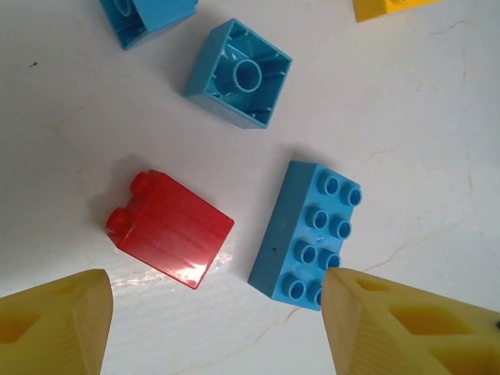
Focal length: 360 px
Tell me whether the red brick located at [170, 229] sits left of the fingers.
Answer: Yep.
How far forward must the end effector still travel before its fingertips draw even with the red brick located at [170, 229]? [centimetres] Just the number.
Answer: 4.1
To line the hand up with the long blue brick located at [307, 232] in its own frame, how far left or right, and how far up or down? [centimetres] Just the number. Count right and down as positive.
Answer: 4.2, 3.1
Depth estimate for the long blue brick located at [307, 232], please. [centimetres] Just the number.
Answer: 16.3
